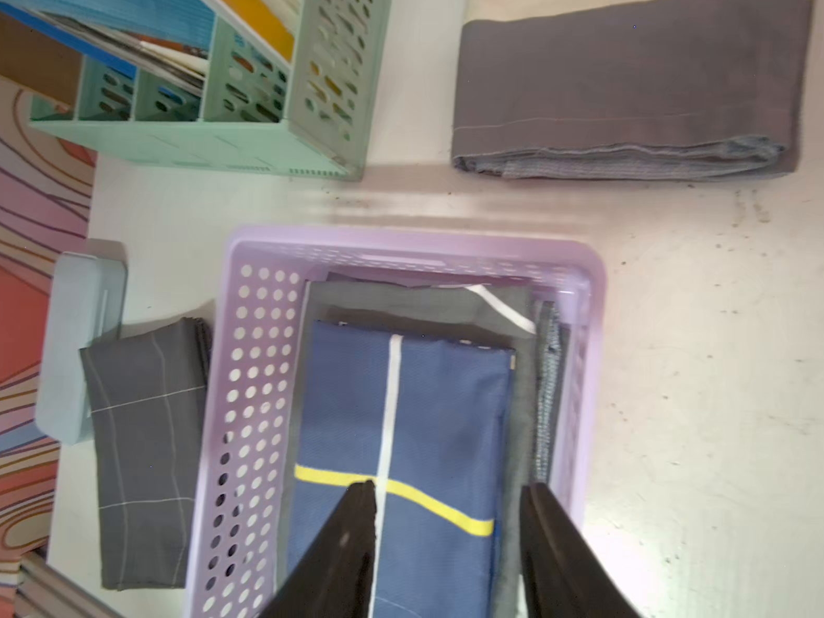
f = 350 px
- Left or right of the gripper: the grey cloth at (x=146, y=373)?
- left
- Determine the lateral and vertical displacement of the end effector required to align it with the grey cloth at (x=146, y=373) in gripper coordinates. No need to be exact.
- left by 0.33 meters, down by 0.14 meters
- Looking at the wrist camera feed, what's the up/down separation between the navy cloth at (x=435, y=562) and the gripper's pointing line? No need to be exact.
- down by 0.16 meters
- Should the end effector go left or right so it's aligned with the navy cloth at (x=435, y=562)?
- left
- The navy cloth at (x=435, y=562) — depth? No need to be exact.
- 0.23 meters
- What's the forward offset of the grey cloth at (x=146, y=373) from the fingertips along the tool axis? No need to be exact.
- 0.23 meters
